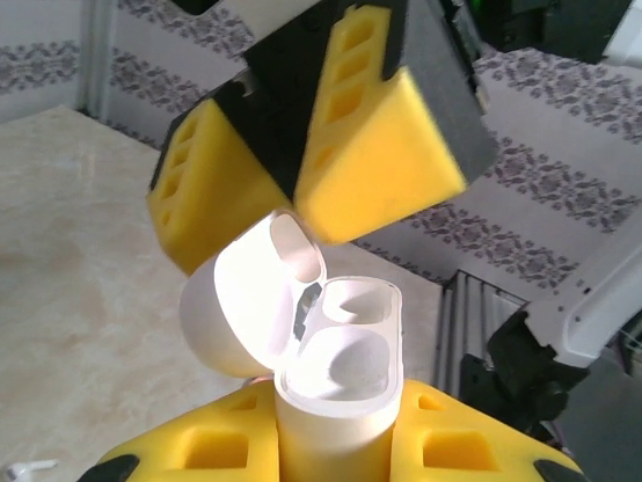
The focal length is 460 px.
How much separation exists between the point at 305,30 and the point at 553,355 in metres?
0.386

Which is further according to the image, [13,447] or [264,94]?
[13,447]

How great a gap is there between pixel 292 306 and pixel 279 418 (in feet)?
0.070

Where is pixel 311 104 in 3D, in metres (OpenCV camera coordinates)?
(-0.004, -0.052, 0.175)

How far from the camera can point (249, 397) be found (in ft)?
0.266

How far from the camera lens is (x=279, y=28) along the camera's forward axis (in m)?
0.160

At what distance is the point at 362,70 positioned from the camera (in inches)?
4.48

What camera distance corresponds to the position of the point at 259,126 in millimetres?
177

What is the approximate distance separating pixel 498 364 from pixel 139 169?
1.884ft

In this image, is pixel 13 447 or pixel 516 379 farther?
pixel 516 379

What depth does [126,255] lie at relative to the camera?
552 millimetres

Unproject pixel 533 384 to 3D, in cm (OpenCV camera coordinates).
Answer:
(20.5, 13.8, 43.1)

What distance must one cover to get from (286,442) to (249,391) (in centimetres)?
1.5

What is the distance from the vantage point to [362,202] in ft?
0.345

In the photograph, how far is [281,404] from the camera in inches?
2.81

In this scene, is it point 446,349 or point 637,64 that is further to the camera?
point 446,349

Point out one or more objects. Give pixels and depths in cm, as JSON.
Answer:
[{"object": "case", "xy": [334, 424], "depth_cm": 6.7}]

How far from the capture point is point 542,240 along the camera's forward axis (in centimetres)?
72.7
